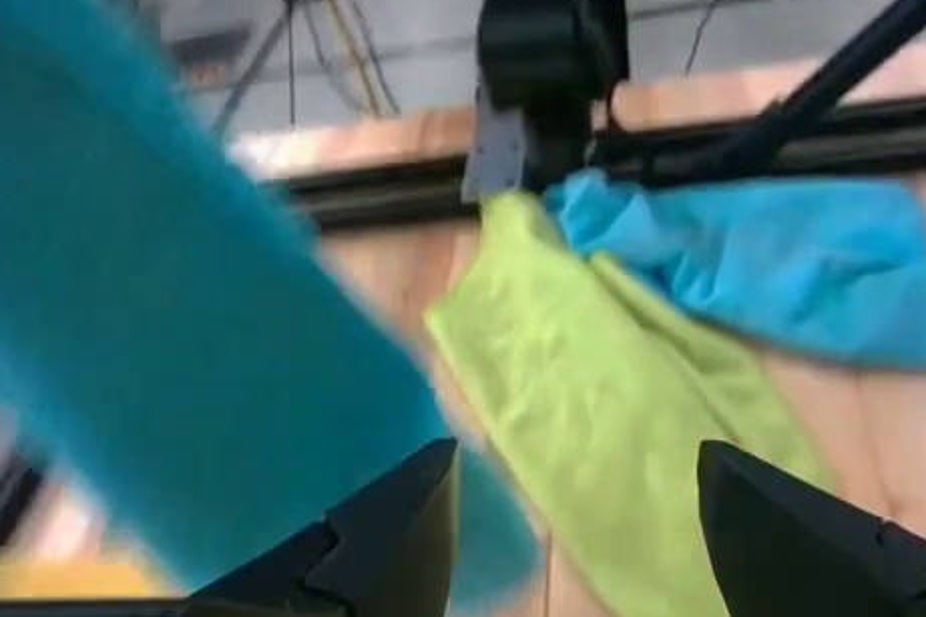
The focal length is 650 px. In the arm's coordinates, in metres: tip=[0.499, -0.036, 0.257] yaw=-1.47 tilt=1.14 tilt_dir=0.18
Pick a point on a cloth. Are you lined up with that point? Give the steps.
Cloth: at (792, 260)
Going straight down, the gripper lands: below the picture
Gap right in the picture ~ 0.138 m
Gap up in the picture ~ 0.280 m
Picture right, in the arm's axes = (cos(yaw), sin(yaw)) = (cos(-1.47), sin(-1.47)) = (0.101, -0.995)
Picture up, in the arm's axes = (-sin(yaw), cos(yaw)) = (0.995, 0.101)
Move = gap right * picture right + gap up * picture up = 0.138 * (0.101, -0.995) + 0.280 * (0.995, 0.101) = (0.293, -0.109) m
New position = tip + move = (0.499, -0.036) + (0.293, -0.109) = (0.792, -0.145) m
Length of the move = sqrt(0.293**2 + (-0.109)**2) = 0.313 m
Lined up (within 0.02 m)? 0.313 >= 0.02, so no
